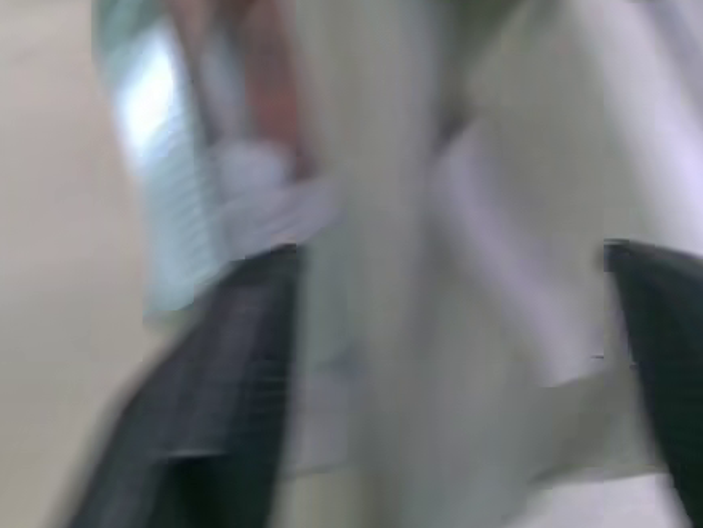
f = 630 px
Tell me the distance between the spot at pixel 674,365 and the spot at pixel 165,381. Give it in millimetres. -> 61 mm.
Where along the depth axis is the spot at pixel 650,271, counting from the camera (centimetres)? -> 8.4 cm.
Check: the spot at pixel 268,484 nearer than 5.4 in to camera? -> Yes.
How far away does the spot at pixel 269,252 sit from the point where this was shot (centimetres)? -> 9.0 cm.
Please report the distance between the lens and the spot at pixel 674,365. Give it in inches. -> 3.1 in.
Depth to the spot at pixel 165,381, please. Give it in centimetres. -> 6.8 cm.
